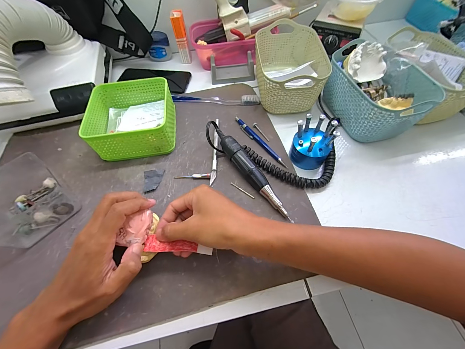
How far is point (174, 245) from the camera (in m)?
0.243
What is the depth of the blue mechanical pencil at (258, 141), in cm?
36.3
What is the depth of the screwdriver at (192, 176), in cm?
32.9
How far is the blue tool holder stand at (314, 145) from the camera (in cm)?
32.3
